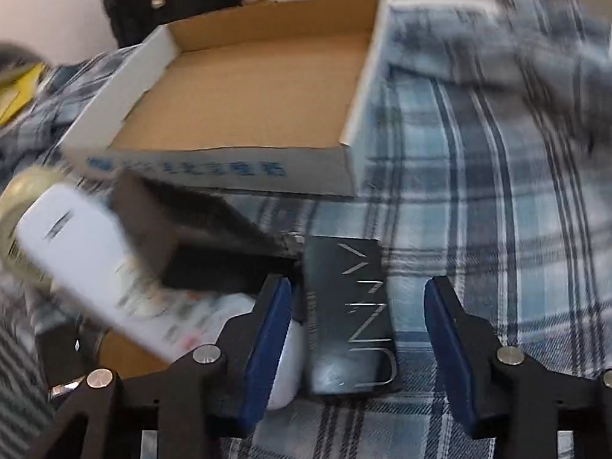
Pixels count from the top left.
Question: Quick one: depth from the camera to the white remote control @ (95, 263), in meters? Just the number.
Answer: 0.124

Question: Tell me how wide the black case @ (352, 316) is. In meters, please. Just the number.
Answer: 0.032

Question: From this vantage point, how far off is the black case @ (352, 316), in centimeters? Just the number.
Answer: 13.6

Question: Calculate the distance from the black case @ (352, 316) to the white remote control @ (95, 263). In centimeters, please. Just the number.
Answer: 10.8

